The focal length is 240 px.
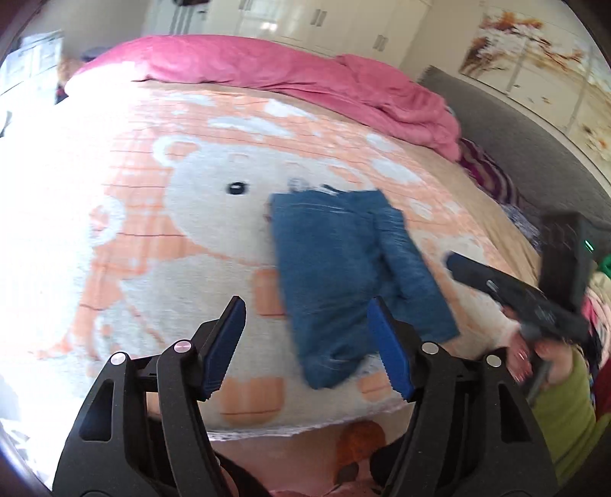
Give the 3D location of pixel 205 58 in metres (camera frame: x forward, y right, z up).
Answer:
(0.551, -0.331, 0.618)

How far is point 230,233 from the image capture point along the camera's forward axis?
0.738 feet

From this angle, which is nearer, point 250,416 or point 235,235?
point 250,416

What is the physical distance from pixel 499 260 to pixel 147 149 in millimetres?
714

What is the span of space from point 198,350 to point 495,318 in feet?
1.348

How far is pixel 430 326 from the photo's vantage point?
0.204 metres

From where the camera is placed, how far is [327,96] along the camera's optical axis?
73.1 cm

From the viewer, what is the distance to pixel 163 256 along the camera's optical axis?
18.2 centimetres

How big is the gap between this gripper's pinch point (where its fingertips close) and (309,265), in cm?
6.9

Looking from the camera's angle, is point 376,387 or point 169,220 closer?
point 376,387

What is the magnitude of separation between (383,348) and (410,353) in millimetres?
18

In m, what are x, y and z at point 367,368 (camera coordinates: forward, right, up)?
(0.181, 0.055, -0.109)

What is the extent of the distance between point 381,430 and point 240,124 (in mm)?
802

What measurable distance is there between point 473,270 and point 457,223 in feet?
1.181

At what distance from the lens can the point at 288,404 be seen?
151mm

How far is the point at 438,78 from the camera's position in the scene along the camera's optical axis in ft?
4.817

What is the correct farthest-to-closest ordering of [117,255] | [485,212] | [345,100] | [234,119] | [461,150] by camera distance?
[461,150] → [345,100] → [485,212] → [234,119] → [117,255]

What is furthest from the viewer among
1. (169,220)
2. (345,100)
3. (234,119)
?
(345,100)

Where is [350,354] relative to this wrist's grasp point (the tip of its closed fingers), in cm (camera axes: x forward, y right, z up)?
(3.4, 3.5, -5.0)

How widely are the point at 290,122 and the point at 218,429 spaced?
1.816ft

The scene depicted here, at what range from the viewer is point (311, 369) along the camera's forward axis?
0.513ft

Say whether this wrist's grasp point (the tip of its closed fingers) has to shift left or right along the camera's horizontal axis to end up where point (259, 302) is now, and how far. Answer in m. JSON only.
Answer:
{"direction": "left", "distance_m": 0.037}

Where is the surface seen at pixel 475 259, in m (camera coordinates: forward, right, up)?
(0.357, 0.320, -0.028)

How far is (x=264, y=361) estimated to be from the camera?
16.1 centimetres

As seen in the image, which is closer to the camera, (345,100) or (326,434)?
(326,434)

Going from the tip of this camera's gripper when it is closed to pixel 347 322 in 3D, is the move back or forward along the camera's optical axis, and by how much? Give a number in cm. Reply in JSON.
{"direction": "forward", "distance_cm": 4.6}

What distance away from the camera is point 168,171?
25.8 centimetres
